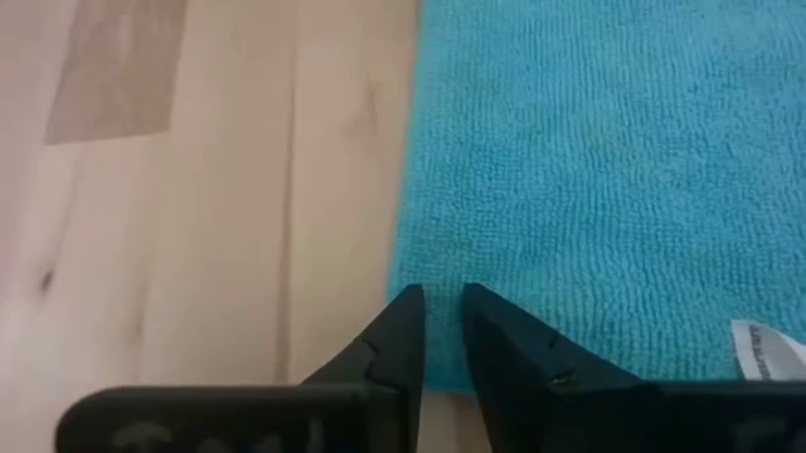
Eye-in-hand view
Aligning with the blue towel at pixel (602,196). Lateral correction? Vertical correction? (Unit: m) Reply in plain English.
Translate 0.042 metres right and 0.025 metres up.

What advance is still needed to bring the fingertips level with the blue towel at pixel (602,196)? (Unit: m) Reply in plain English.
Around 0.008 metres to go.

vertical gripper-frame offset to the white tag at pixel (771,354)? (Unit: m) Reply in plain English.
That's 0.004 metres down, gripper frame.

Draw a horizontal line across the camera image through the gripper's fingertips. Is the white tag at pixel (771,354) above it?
No.

